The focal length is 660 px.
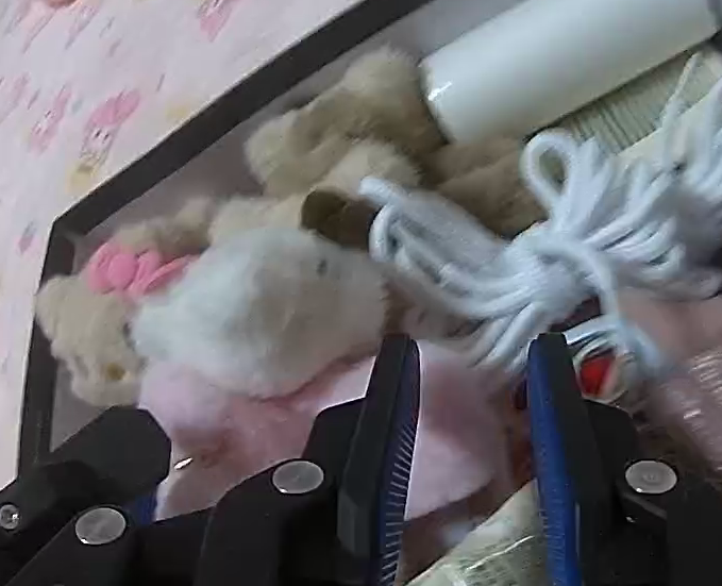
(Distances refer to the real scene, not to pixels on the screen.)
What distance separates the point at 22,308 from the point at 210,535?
0.501 meters

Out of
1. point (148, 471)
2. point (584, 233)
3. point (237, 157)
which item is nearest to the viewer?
point (148, 471)

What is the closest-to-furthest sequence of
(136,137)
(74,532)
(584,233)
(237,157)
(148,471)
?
(74,532) → (148,471) → (584,233) → (237,157) → (136,137)

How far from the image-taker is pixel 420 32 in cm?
21.5

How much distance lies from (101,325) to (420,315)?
0.123 m

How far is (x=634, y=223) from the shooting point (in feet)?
0.470

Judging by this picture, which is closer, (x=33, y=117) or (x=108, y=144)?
(x=108, y=144)

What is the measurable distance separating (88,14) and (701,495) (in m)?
0.805

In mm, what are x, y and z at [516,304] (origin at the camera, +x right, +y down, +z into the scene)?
(38, 3, 158)

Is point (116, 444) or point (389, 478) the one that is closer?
point (389, 478)

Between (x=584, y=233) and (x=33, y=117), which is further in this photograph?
(x=33, y=117)

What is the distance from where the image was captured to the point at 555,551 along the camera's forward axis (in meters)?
0.077

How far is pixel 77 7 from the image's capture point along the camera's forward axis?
0.742 meters

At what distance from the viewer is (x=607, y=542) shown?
0.235 ft

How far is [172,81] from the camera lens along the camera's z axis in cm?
46.7

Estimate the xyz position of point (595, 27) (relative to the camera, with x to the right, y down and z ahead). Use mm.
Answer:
(73, -83, 185)

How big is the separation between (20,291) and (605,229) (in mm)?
508

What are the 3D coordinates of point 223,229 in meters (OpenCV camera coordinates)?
(-0.043, -0.019, 0.203)

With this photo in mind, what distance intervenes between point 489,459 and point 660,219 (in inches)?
2.77

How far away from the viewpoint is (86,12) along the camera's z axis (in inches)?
27.60

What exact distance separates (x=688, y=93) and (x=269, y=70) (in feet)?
0.490

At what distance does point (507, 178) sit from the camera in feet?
0.637

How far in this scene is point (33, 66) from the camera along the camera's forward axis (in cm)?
75.1
